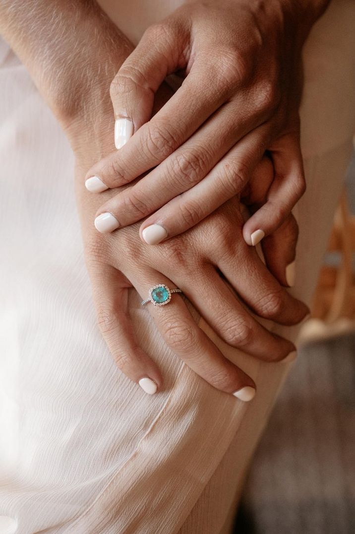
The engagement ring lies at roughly 33.5 centimetres from the camera.
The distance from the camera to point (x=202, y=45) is 34.0 centimetres.
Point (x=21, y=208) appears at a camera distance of 37.9 centimetres.
